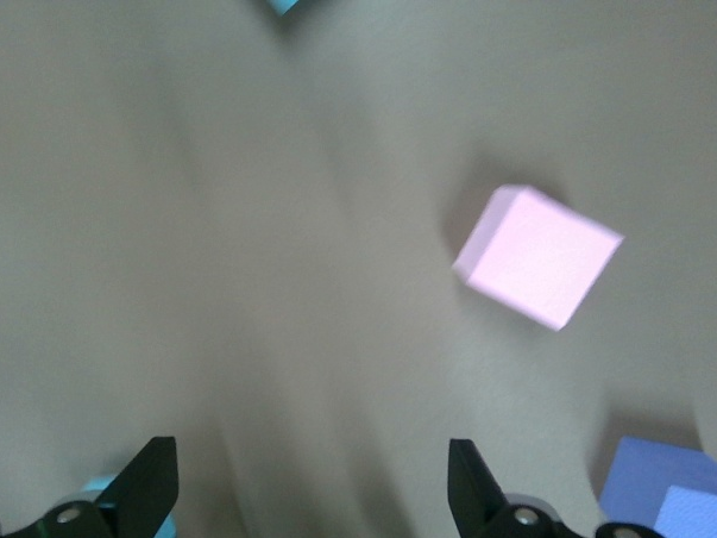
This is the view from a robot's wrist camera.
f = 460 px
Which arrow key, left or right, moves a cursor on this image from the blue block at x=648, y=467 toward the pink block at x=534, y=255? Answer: Left
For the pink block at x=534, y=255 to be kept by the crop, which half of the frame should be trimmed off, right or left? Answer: Left
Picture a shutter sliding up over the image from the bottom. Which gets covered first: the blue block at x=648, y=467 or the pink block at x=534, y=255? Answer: The blue block
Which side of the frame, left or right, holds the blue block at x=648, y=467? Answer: Right
